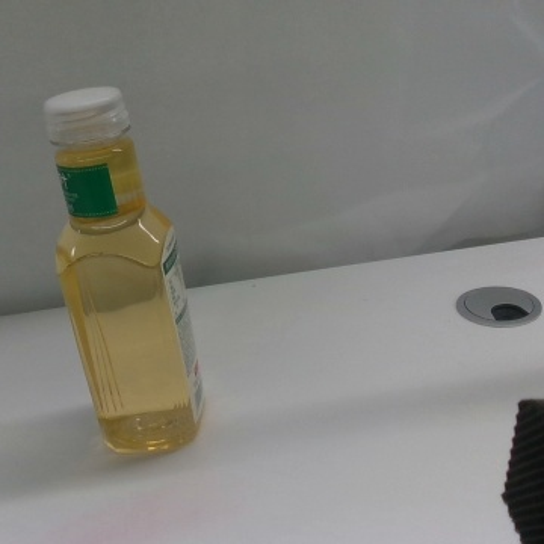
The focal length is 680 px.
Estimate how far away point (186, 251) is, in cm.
59.5
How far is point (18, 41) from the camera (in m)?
0.507
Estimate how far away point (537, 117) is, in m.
0.574
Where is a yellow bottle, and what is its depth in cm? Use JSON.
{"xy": [124, 280], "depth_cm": 33.7}
